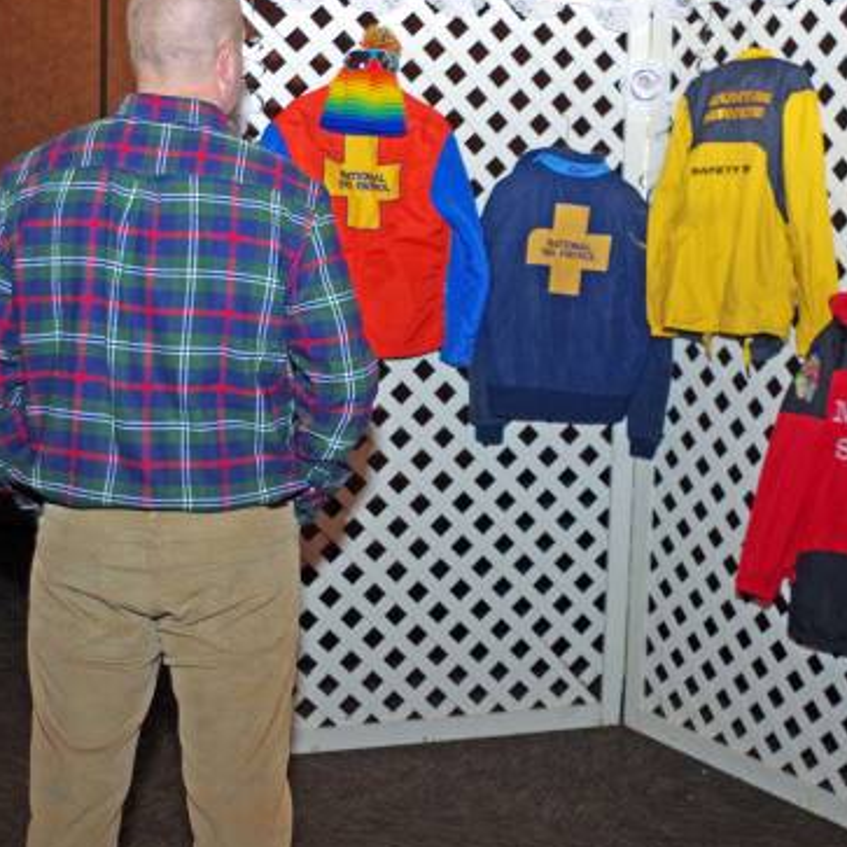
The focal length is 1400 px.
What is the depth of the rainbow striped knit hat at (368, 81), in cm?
319.7
